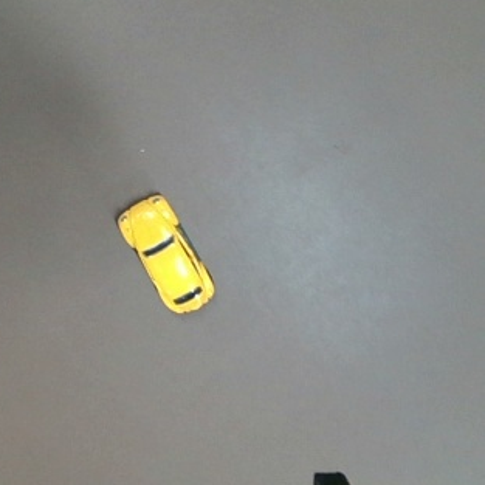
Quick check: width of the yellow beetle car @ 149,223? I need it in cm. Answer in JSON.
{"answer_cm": 4.1}
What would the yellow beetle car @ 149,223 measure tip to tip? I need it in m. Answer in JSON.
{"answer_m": 0.103}
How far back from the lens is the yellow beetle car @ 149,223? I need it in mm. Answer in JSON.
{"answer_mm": 487}
